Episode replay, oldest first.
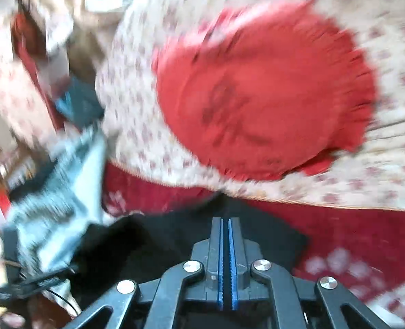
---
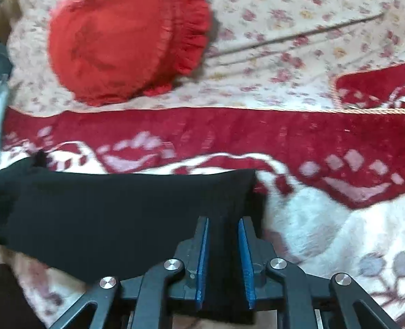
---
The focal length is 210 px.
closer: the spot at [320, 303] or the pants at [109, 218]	The spot at [320, 303].
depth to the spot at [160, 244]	147 mm.
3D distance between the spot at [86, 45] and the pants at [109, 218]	367 mm.
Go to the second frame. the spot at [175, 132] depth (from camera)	259 mm.
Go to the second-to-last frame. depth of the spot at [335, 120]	257 mm.
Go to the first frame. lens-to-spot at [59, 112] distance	864 mm.
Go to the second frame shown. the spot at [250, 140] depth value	233 mm.
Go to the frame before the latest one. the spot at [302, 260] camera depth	203 mm.
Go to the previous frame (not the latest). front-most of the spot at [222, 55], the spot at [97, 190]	The spot at [222, 55].
